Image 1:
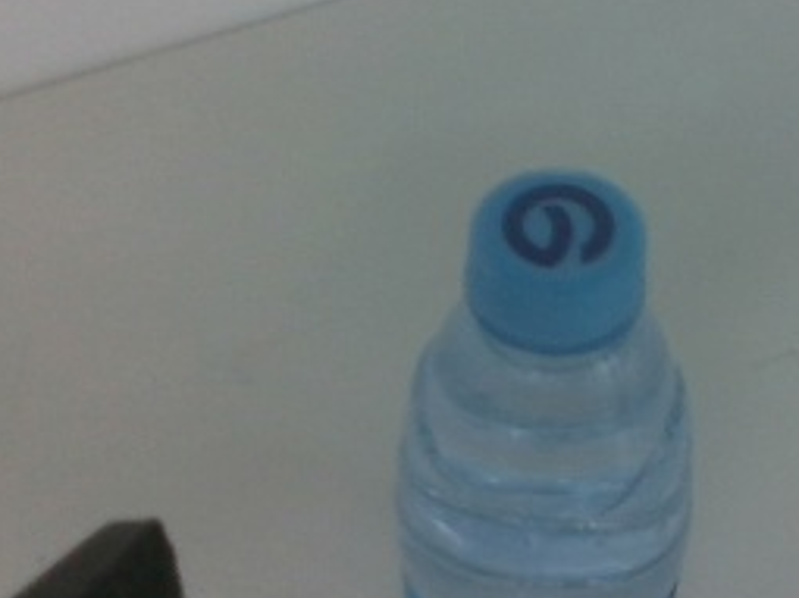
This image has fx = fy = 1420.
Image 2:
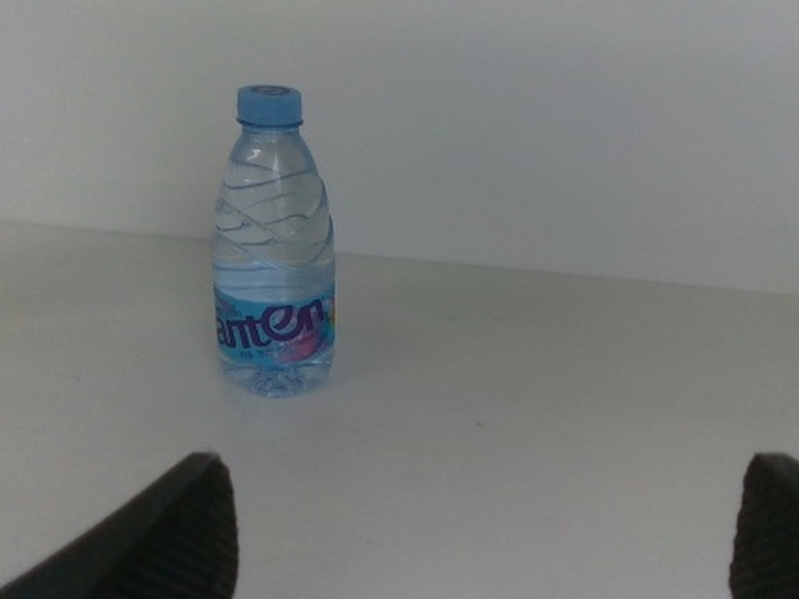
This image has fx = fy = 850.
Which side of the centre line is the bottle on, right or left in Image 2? left
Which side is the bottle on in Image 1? right
